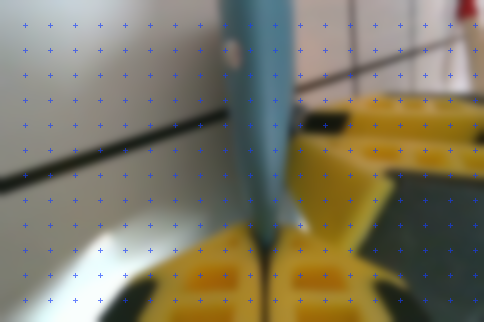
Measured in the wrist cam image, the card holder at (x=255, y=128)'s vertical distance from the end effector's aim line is 3.7 cm up.
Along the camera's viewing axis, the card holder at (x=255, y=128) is 7.5 cm out.
